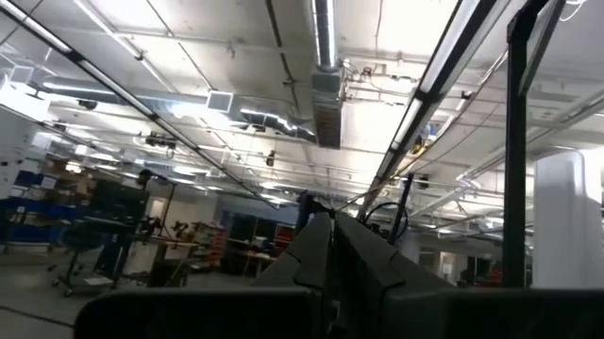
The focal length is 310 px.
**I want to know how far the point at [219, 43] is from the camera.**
Depth: 2.93 m.

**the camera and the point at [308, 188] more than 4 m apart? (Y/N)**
Y.

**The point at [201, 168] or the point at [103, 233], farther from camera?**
I'd go with the point at [201, 168].

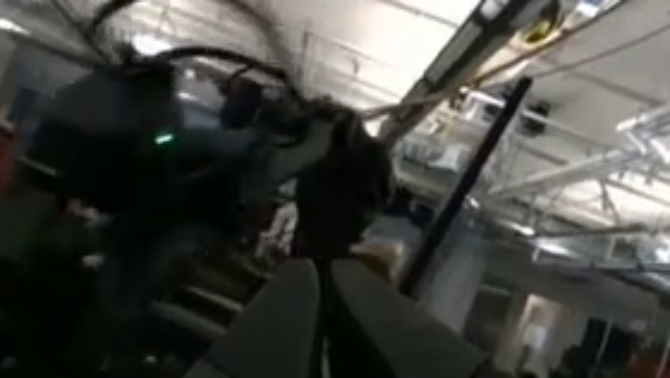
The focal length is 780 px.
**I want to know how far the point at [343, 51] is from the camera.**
Depth: 5.09 m.

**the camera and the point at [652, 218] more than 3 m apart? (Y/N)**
Y.

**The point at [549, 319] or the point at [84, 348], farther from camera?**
I'd go with the point at [549, 319].

